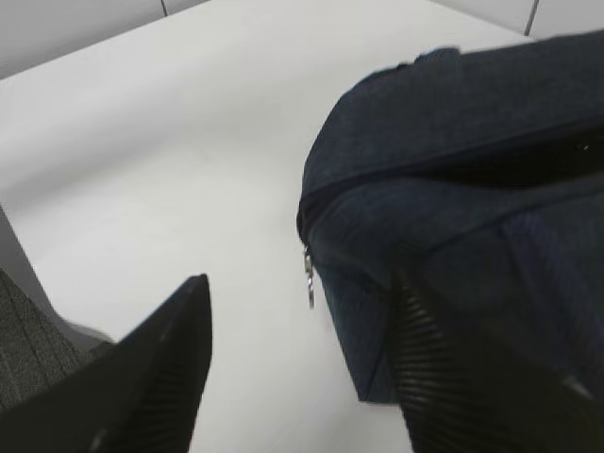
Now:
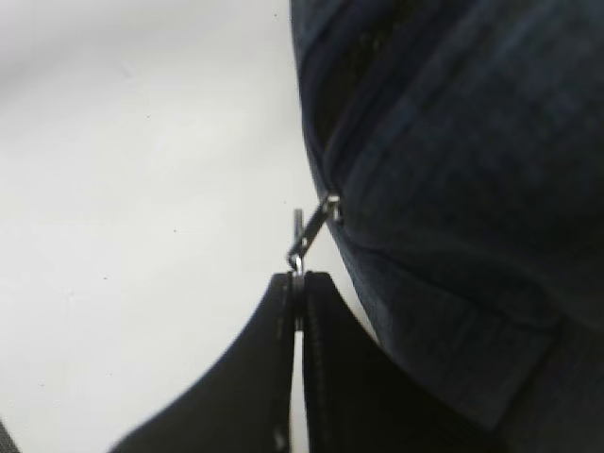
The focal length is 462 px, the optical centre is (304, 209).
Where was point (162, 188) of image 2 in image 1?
[219, 230]
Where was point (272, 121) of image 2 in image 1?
[292, 197]
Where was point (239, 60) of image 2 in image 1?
[276, 156]
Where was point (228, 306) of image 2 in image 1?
[250, 303]
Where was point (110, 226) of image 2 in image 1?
[184, 249]
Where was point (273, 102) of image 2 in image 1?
[294, 185]
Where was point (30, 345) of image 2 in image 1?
[131, 312]
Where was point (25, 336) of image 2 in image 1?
[128, 306]
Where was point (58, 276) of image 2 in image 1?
[151, 274]
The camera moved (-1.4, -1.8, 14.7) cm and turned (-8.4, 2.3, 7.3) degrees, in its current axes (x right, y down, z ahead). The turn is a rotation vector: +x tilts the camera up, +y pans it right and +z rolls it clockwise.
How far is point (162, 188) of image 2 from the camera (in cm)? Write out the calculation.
Match in image 1: (219, 230)
Lens distortion: small
Corrected for the turn = (219, 230) rotated by (8.4, -2.3, -7.3) degrees = (199, 174)
Shift in x = 199 − 162 = 37 px
Pixels from centre = 199 − 304 = -105 px
Depth = (focal length × move right − pixels from centre × move ahead) ÷ shift = (462 × (-1.4) − (-105) × 14.7) ÷ 37 = (-646.8 − (-1543.5)) ÷ 37 = 896.7 ÷ 37 = 24.2 cm
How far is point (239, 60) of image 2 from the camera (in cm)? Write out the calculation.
Match in image 1: (276, 156)
Lens distortion: small
Corrected for the turn = (276, 156) rotated by (8.4, -2.3, -7.3) degrees = (245, 91)
Shift in y = 91 − 60 = 31 px
Pixels from centre = 91 − 209 = -118 px
Depth = (focal length × move down − pixels from centre × move ahead) ÷ shift = (462 × (-1.8) − (-118) × 14.7) ÷ 31 = (-831.6 − (-1734.6)) ÷ 31 = 903 ÷ 31 = 29.1 cm
